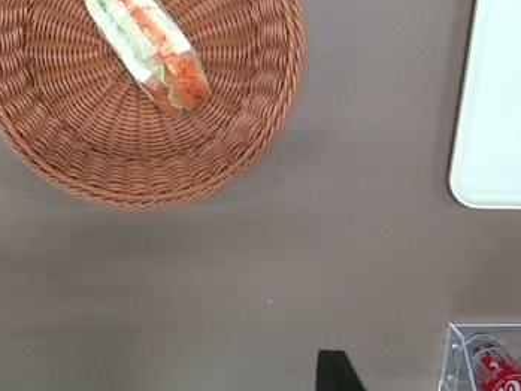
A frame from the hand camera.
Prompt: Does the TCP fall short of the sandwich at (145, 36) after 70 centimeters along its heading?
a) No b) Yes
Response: a

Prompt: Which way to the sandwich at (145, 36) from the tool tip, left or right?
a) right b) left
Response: b

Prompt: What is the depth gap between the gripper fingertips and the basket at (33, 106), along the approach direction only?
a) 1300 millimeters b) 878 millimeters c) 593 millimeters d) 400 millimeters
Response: d

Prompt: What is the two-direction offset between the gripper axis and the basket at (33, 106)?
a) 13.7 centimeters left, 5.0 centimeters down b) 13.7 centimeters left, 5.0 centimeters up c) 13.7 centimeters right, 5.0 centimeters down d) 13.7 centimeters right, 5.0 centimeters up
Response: b

